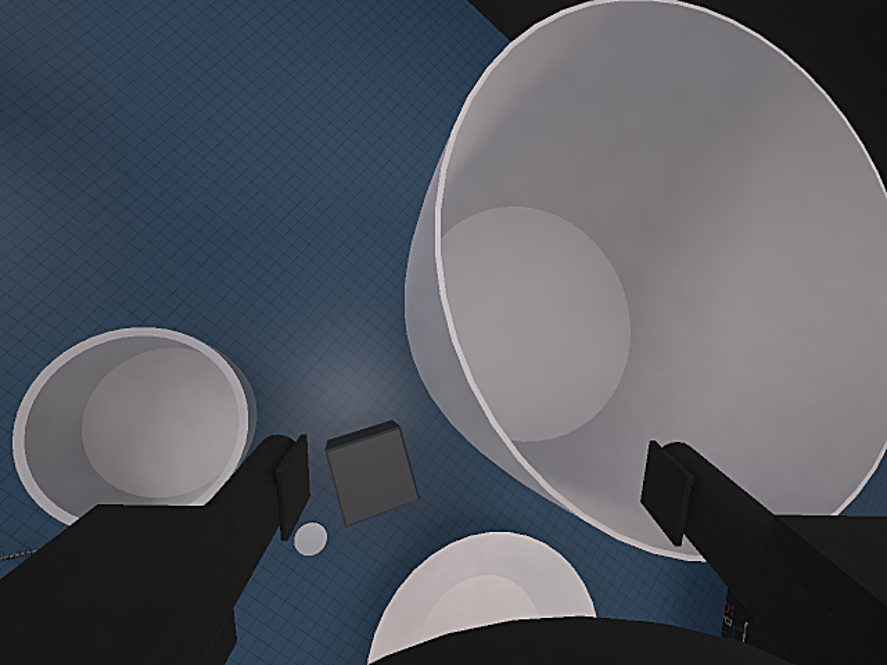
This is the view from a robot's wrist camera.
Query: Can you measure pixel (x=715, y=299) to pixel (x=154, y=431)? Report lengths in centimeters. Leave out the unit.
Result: 37.1
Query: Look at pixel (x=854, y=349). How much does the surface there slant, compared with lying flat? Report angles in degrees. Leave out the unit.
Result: 90
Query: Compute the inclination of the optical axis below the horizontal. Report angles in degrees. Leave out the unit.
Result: 74
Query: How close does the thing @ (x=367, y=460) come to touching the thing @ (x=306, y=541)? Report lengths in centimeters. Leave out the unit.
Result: 1.8
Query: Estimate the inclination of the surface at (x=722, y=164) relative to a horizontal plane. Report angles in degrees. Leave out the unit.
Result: 87
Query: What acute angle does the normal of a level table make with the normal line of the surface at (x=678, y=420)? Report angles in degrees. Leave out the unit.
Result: 82
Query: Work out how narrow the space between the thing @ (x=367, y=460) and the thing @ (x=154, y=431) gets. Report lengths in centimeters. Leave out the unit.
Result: 4.2
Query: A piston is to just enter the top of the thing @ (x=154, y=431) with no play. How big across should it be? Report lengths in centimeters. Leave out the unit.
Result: 9.5
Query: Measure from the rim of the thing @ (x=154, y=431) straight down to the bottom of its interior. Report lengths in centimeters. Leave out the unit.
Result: 3.9
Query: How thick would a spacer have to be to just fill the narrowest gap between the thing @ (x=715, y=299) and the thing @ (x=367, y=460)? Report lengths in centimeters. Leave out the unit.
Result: 2.5
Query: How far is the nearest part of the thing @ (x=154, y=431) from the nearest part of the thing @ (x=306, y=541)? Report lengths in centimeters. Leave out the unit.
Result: 5.6
